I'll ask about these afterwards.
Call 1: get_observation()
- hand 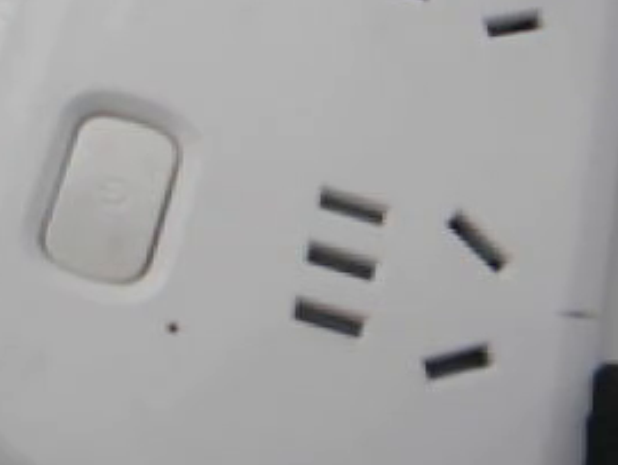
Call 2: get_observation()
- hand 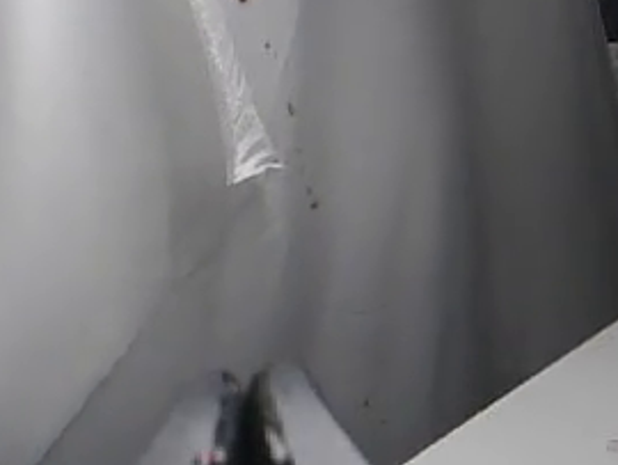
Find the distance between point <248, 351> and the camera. It's about 1.234 m away.
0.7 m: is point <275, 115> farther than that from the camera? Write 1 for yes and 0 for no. 1
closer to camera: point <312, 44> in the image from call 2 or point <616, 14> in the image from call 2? Point <312, 44> in the image from call 2 is closer to the camera.
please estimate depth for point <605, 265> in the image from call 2 Close to 1.610 m.
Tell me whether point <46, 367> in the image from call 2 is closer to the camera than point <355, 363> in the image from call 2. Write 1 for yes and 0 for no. 1
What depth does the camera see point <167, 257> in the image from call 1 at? About 0.104 m from the camera.
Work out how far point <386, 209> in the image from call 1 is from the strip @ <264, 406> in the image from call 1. That's roughly 0.023 m.
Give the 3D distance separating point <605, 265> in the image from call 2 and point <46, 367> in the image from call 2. Roughly 0.858 m.
